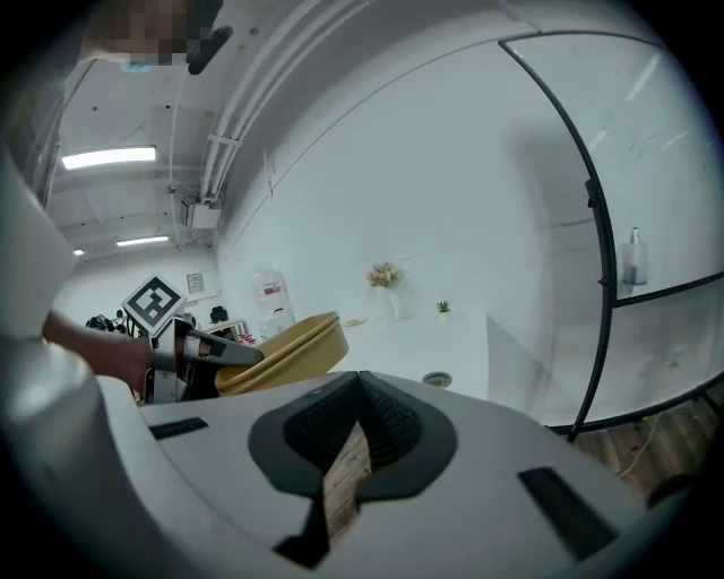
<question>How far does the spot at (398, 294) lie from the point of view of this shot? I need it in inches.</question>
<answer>36.0</answer>
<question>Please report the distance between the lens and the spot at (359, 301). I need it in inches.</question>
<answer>43.2</answer>
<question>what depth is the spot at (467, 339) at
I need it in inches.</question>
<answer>19.2</answer>
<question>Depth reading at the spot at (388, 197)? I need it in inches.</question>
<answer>33.7</answer>
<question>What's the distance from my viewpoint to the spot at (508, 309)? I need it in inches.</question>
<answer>23.3</answer>
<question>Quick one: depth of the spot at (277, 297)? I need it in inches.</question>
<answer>63.9</answer>
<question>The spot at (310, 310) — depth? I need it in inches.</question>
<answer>57.3</answer>
